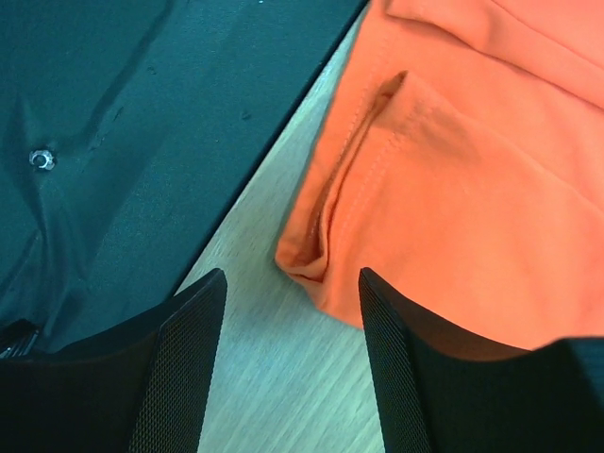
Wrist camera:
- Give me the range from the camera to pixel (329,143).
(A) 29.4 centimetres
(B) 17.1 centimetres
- (B)
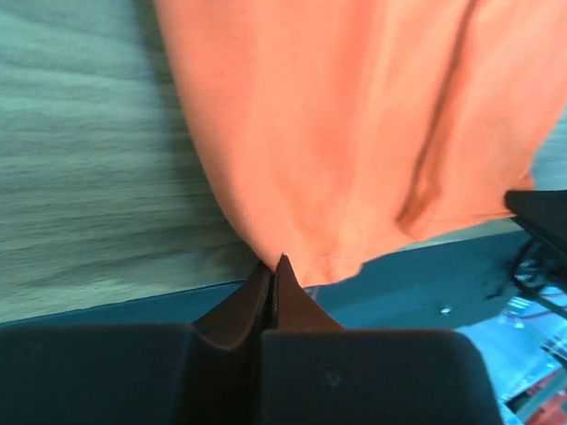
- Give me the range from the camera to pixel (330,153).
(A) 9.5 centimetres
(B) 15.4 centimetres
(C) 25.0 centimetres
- (B)
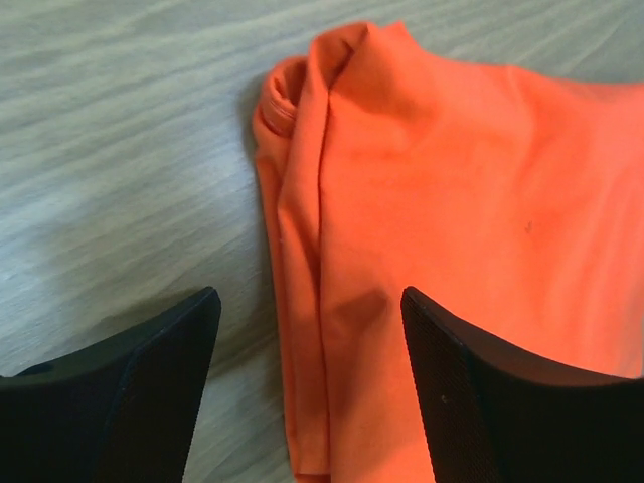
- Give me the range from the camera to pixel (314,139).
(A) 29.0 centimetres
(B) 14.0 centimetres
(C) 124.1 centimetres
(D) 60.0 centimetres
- (B)
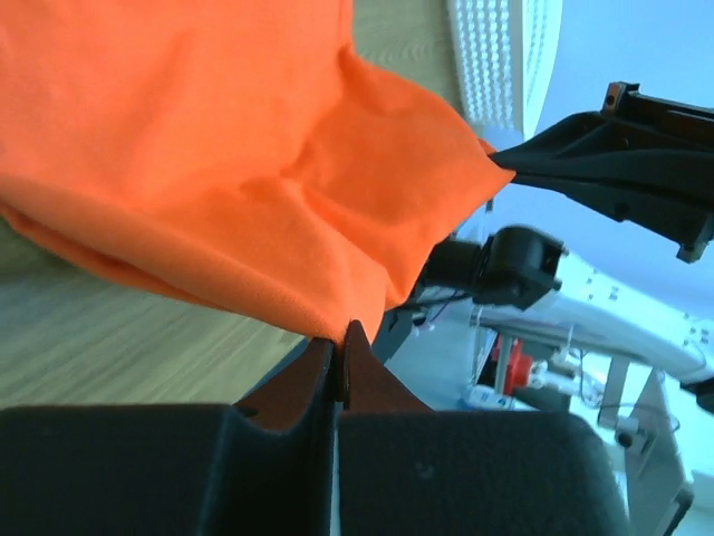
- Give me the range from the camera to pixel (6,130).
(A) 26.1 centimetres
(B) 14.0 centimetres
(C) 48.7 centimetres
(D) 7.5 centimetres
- (B)
